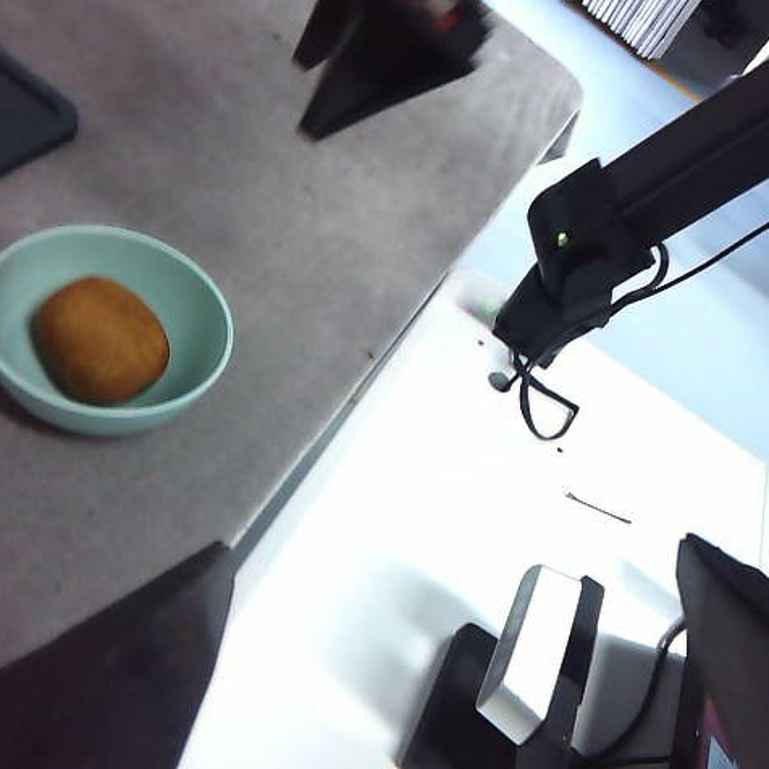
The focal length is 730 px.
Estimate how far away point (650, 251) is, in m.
0.488
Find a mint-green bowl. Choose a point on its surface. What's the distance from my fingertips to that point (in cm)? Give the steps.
Where the fingertips would meet: pixel (464, 558), depth ≈ 12.3 cm
Mint-green bowl: pixel (52, 259), depth ≈ 40.1 cm
Forward = object depth - fingertip depth = 40.1 - 12.3 = 27.8 cm
Right of the fingertips ≈ -22.1 cm
Down from the fingertips ≈ -9.7 cm
Distance = sqrt(forward^2 + right^2 + down^2) = sqrt(27.8^2 + (-22.1)^2 + (-9.7)^2) = 36.8 cm
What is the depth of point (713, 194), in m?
0.470
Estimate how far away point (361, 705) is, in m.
0.379
